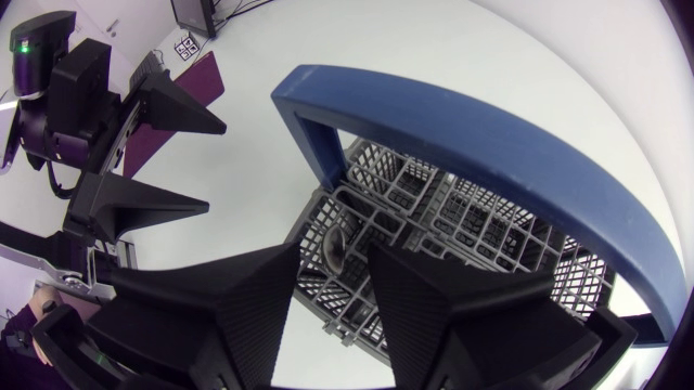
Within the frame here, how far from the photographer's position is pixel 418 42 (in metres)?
0.356

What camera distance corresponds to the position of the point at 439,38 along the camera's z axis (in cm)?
35.0

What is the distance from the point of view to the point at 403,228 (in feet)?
0.428

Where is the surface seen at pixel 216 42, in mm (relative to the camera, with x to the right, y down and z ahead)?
(-345, -401, 562)

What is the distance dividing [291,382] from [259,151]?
1.007 feet

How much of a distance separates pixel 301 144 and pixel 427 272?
69mm

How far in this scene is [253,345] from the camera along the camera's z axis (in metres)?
0.068

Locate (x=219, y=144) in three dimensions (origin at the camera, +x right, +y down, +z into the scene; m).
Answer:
(-0.193, -0.063, 0.370)

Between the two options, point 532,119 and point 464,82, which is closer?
point 532,119

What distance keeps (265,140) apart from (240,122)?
0.073 meters

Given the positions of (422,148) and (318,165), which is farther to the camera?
(318,165)

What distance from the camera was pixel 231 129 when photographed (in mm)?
377

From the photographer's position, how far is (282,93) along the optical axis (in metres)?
0.072

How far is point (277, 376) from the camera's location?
21.0 centimetres

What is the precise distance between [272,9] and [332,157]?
2.204 feet

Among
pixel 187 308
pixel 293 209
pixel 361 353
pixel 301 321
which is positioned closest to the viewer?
pixel 187 308

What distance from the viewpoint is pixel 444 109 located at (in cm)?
4.6

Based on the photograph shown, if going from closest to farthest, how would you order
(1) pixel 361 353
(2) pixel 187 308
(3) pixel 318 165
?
1. (2) pixel 187 308
2. (3) pixel 318 165
3. (1) pixel 361 353

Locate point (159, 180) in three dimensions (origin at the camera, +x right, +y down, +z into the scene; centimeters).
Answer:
(-33.9, -0.4, 38.5)

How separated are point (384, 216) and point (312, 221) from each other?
44mm

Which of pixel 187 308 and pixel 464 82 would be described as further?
pixel 464 82

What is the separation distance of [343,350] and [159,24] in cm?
145.2

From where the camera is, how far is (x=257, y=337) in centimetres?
7.2
